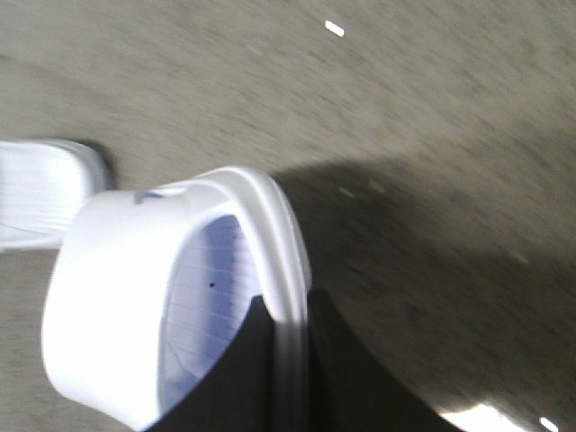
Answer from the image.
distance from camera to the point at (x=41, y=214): 320 mm
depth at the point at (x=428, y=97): 202 mm
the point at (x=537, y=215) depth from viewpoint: 166 mm
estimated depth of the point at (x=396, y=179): 203 mm
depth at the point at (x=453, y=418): 169 mm
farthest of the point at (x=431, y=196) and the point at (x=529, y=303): the point at (x=431, y=196)
